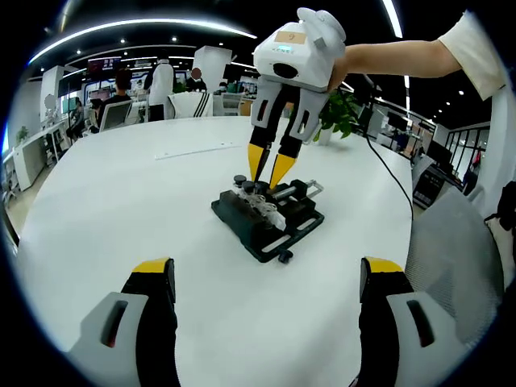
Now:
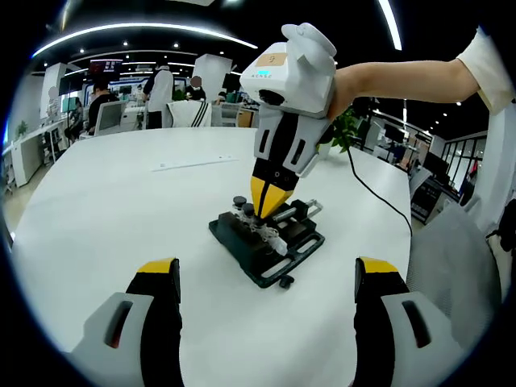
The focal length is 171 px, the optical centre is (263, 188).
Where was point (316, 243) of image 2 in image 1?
[315, 221]
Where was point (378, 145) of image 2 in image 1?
[381, 133]
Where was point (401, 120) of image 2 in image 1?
[405, 108]
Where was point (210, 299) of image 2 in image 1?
[211, 274]
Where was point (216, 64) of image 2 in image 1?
[216, 56]
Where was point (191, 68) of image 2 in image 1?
[191, 61]
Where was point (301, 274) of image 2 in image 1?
[300, 250]
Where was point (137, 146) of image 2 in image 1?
[140, 138]
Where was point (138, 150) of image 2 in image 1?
[141, 141]
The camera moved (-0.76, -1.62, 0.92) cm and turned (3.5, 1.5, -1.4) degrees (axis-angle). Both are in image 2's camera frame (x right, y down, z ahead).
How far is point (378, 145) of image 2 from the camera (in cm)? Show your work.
Match in image 1: (381, 133)
Lens distortion: too large to triangulate
Depth by eye ≈ 439.7 cm
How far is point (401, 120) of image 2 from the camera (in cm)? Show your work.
Match in image 1: (405, 108)
Lens distortion: too large to triangulate
Depth by eye ≈ 416.9 cm
